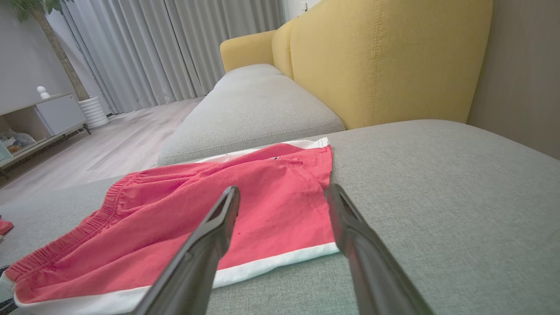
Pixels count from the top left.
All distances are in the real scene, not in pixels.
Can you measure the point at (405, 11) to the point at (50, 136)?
approx. 294.4 centimeters
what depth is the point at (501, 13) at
approx. 44.5 centimeters
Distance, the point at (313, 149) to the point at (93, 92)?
approx. 399.2 centimeters
